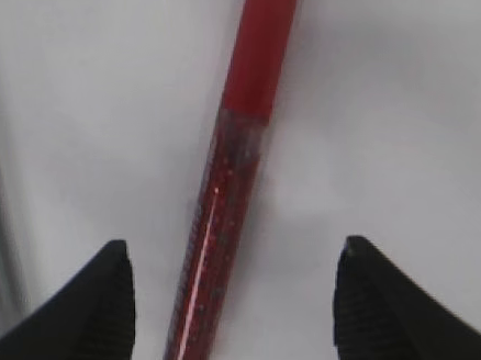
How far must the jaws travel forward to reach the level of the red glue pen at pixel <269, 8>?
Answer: 3.1 cm
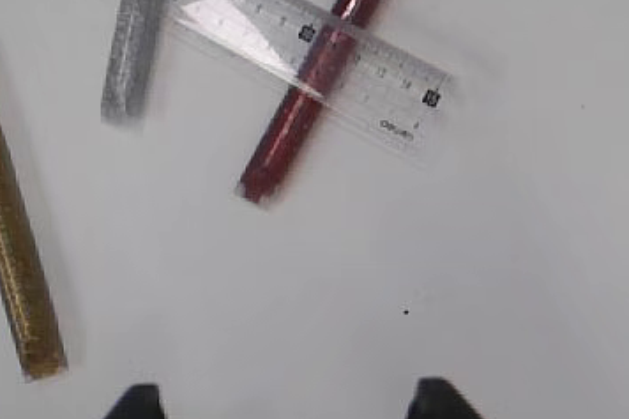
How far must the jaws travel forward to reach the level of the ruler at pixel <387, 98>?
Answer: 19.4 cm
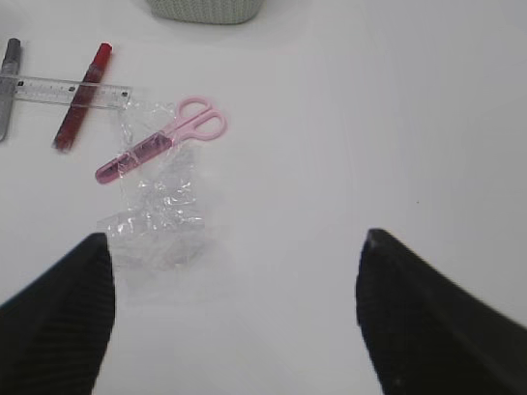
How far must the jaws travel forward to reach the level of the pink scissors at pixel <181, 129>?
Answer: 29.1 cm
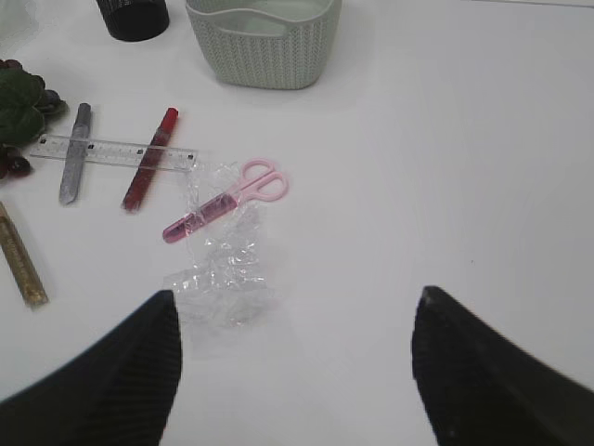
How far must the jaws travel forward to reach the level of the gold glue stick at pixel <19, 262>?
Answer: 22.5 cm
